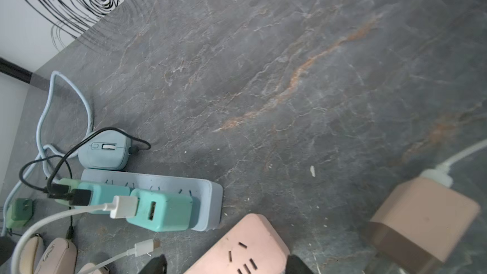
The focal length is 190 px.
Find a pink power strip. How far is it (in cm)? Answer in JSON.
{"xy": [243, 262], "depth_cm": 14.5}
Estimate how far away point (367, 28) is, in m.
0.17
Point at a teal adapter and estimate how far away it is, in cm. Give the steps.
Pixel: (164, 210)
Endpoints: (137, 208), (191, 215)
Size in pixels = √((191 − 137)² + (215 − 208)²) = 54 px
Actual size ≈ 4.2 cm
Distance from the camera = focal length × actual size ÷ size in pixels = 190 × 4.2 ÷ 54 = 14.8 cm
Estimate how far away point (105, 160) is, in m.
0.26
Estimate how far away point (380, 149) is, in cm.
14.3
